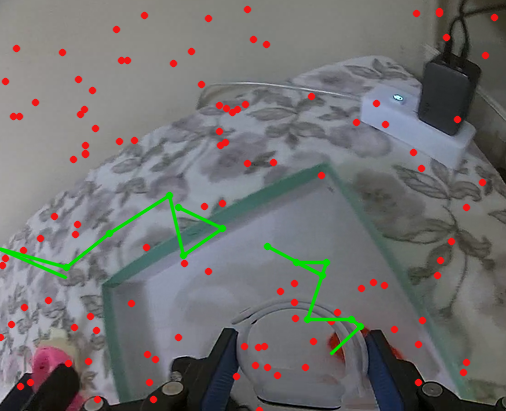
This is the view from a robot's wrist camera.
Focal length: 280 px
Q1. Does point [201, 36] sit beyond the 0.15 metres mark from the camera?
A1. yep

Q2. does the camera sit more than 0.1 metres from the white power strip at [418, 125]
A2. yep

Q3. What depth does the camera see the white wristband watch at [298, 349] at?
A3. 0.173 metres

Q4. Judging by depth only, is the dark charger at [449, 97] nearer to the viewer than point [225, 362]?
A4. nope

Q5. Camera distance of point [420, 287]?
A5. 0.170 metres

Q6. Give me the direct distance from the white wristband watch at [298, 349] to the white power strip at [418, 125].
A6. 0.221 metres

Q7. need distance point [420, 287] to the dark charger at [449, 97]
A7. 0.157 metres

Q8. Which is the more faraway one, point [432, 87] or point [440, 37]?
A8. point [440, 37]

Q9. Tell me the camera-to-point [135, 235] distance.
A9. 0.290 metres

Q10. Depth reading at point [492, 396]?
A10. 0.104 metres

